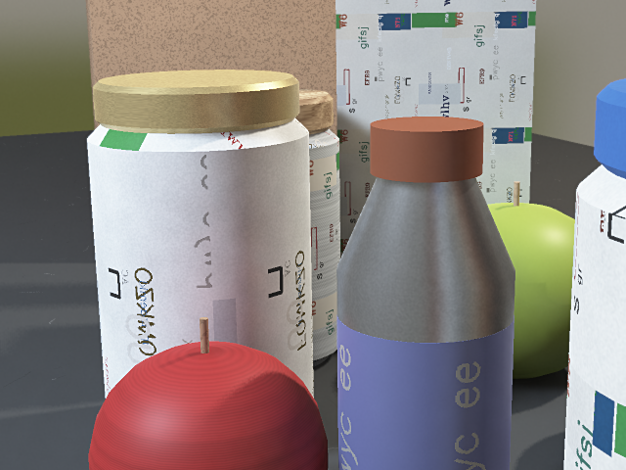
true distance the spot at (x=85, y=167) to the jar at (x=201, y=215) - 663 millimeters
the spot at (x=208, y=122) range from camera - 330 millimeters
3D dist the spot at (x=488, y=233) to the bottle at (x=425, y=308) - 27 millimeters
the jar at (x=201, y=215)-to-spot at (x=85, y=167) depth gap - 636 millimeters
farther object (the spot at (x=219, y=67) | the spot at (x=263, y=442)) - the spot at (x=219, y=67)
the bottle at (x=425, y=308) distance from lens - 258 millimeters
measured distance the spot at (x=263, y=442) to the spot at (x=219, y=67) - 385 millimeters
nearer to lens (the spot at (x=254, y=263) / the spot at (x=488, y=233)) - the spot at (x=488, y=233)
